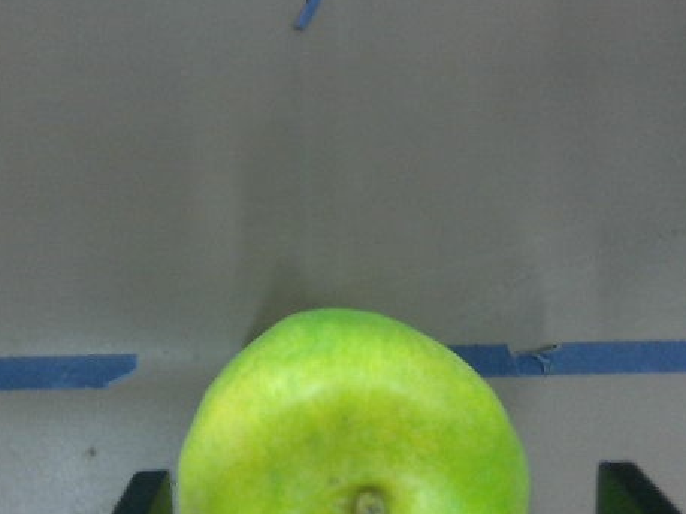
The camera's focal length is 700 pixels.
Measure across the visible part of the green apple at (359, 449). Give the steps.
True size ≈ 8.4 cm
Edges: (183, 449), (522, 449)
Size in the image = 522 - 183 = 339 px
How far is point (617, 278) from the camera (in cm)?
20.8
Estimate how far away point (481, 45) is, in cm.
20.3
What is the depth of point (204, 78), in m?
0.201
